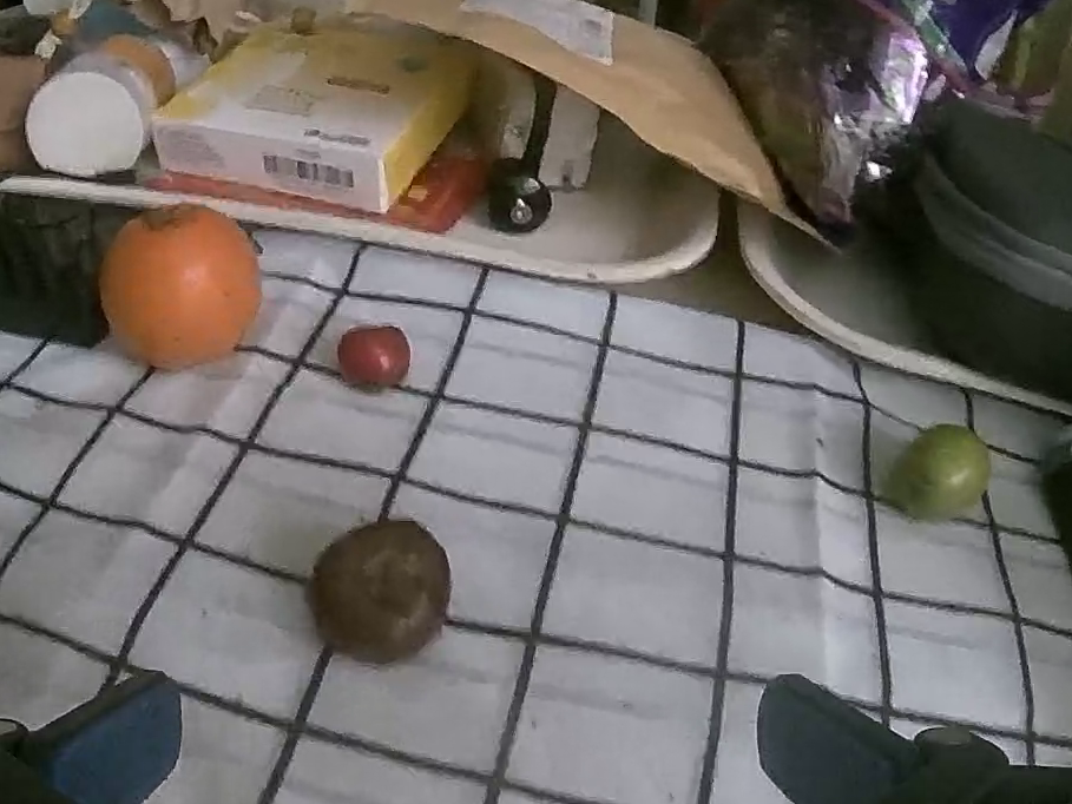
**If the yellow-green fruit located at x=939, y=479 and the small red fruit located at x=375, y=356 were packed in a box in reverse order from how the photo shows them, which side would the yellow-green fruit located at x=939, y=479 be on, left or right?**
Left.

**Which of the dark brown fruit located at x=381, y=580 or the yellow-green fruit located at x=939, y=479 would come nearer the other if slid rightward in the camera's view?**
The dark brown fruit.

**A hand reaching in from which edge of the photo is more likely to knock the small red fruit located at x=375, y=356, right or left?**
Left.

